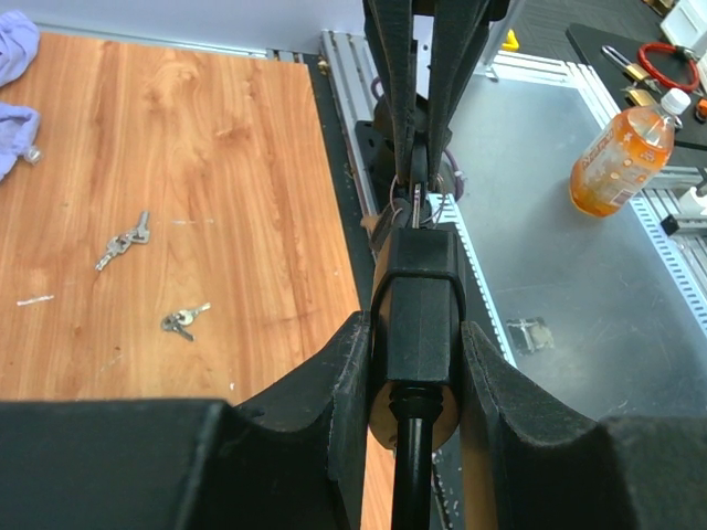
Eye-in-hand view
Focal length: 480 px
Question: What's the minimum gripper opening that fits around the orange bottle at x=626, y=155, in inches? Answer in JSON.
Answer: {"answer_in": 3.7}

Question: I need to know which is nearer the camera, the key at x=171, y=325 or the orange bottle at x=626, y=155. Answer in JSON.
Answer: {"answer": "key"}

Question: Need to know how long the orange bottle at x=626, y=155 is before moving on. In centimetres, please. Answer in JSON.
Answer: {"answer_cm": 20.6}

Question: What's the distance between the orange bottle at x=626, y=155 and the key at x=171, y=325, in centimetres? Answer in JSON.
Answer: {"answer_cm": 58.4}

